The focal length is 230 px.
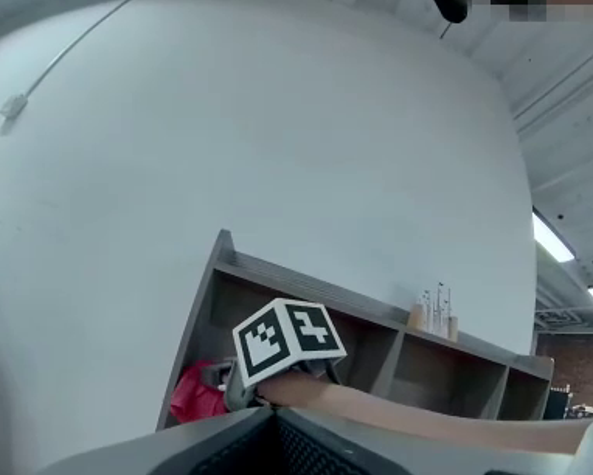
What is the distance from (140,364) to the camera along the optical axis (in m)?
0.355

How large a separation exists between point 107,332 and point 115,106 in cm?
62.7

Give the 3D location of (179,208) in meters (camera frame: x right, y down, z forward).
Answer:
(-0.250, -0.069, 0.479)

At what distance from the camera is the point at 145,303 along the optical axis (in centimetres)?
39.9

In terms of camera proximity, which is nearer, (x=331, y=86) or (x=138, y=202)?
(x=138, y=202)

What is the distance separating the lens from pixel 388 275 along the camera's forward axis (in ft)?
1.675

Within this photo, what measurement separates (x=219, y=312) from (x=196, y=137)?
42.9cm

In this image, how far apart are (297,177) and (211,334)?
39.0 cm

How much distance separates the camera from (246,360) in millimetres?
193

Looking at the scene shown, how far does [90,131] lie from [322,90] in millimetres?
666

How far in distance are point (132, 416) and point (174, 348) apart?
0.584 ft

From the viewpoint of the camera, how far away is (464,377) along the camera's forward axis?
0.439 meters

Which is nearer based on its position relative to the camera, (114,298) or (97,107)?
(114,298)

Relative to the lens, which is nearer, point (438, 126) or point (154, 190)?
point (154, 190)

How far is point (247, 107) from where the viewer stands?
608mm

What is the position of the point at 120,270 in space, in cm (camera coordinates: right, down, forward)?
(-36.5, 5.4, 41.1)

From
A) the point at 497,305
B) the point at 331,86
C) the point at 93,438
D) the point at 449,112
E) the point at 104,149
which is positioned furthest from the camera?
the point at 449,112

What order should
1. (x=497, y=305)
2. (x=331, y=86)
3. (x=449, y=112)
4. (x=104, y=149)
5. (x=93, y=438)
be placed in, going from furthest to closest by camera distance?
(x=449, y=112), (x=331, y=86), (x=497, y=305), (x=104, y=149), (x=93, y=438)

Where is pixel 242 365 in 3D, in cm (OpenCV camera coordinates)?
(-5.0, 11.8, 19.2)

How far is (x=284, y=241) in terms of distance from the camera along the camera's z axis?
1.616 ft

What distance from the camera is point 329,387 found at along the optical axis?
18.5cm

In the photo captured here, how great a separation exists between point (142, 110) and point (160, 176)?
248mm

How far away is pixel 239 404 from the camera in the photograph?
0.179 meters
